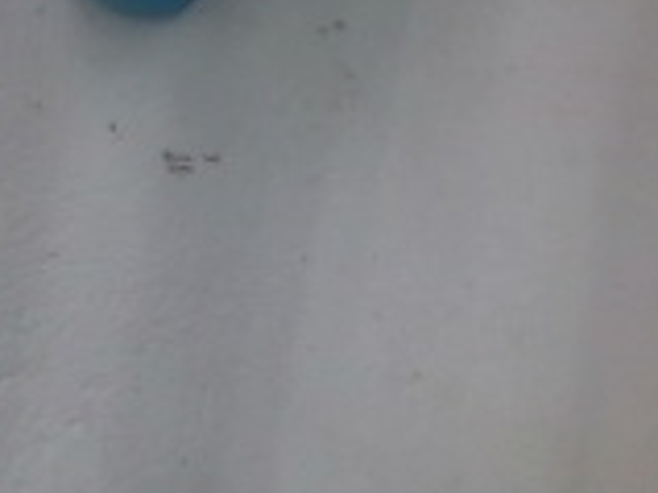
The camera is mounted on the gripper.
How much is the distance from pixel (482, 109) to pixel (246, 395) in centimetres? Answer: 10.6 cm
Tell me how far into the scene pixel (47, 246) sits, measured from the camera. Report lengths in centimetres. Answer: 24.7 cm
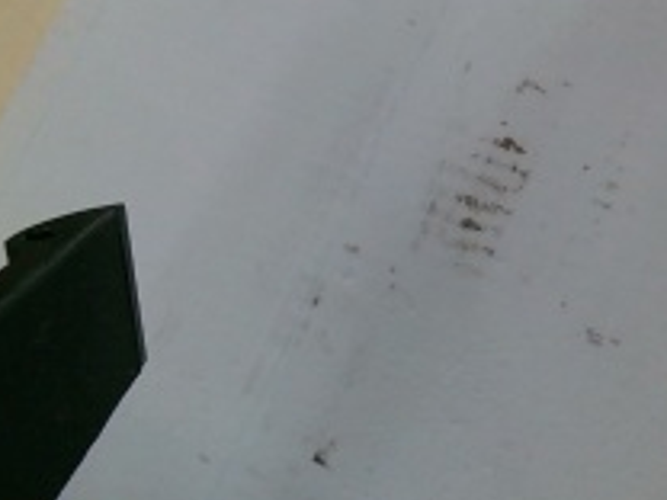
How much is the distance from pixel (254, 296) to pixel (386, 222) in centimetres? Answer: 7.6 cm
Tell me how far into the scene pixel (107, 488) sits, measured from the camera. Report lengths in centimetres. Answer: 36.3 cm
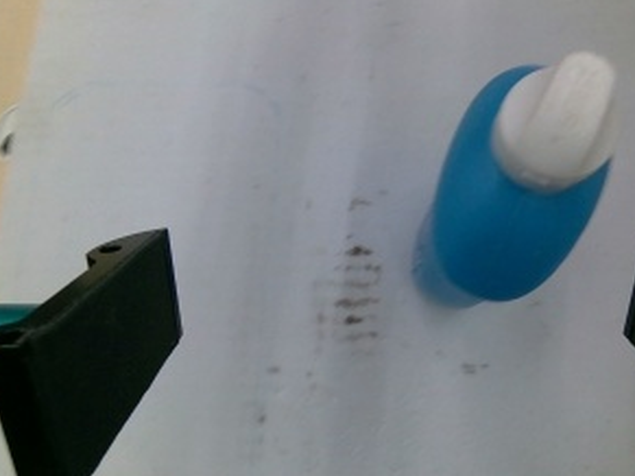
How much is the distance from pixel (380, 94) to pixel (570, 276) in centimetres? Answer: 17.8 cm
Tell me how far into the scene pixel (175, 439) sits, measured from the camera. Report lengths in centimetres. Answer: 31.7 cm
